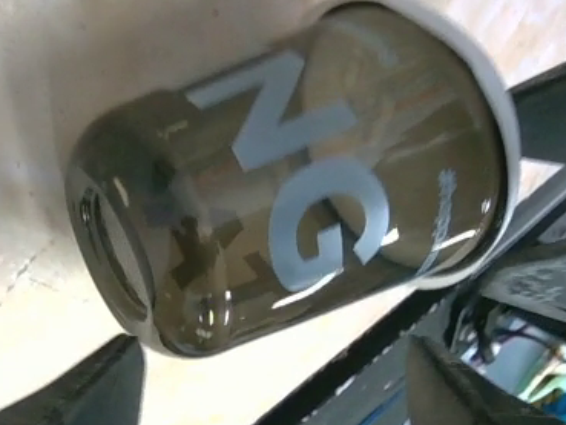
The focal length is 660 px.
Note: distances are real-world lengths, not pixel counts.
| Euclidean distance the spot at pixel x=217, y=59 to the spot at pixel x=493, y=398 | 13.6 cm. |
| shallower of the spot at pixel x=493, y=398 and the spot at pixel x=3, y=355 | The spot at pixel x=493, y=398. |
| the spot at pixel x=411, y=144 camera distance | 15.8 cm. |
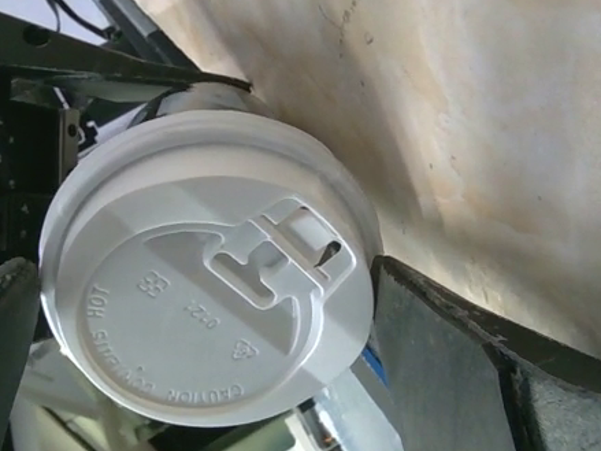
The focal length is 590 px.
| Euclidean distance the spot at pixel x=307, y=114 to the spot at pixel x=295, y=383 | 8.1 cm. |
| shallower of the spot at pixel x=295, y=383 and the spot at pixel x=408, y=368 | The spot at pixel x=408, y=368. |
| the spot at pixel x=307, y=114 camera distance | 18.7 cm. |
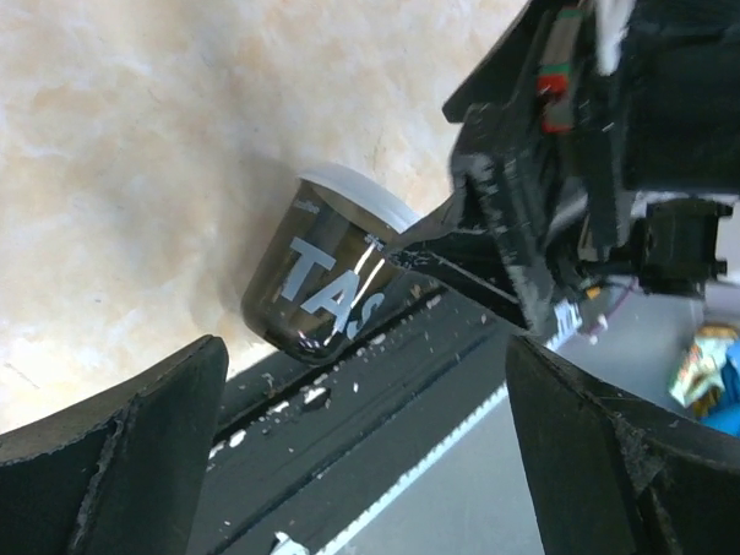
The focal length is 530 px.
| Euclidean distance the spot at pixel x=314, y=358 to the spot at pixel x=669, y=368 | 63.8 cm. |
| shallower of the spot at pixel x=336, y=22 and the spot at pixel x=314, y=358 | The spot at pixel x=314, y=358. |
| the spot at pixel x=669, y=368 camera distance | 73.9 cm. |
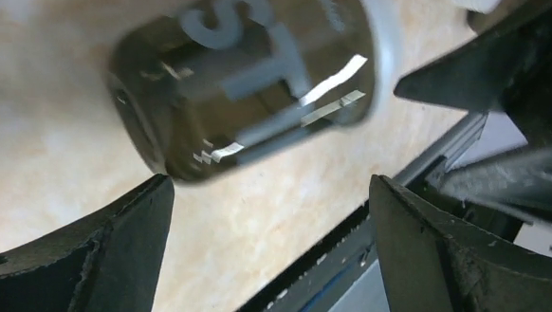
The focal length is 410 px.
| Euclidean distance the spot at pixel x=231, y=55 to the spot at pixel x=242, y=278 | 24.0 cm. |
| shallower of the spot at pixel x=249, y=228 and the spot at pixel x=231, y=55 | The spot at pixel x=231, y=55. |
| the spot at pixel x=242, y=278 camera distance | 33.9 cm. |
